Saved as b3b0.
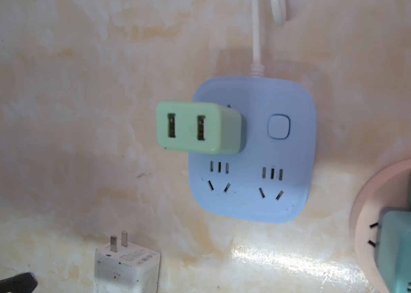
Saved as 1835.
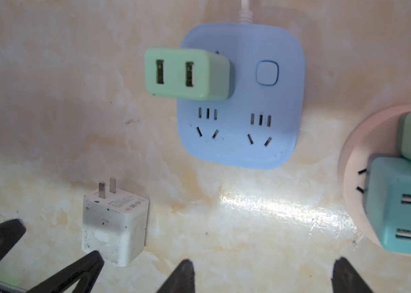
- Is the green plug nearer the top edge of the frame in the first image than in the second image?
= no
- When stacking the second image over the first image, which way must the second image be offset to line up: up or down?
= down
